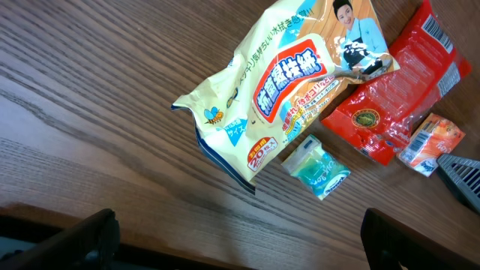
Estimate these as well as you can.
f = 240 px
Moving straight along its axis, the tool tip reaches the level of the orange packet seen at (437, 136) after 20.9cm.
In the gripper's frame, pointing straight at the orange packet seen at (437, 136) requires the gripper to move down.
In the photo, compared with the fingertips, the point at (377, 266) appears lower.
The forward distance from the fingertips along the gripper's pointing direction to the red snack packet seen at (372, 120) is 18.1cm.
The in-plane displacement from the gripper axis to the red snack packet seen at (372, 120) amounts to 14.8cm right and 3.2cm down.
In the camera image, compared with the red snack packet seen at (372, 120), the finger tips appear lower.
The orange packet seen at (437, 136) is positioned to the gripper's right.
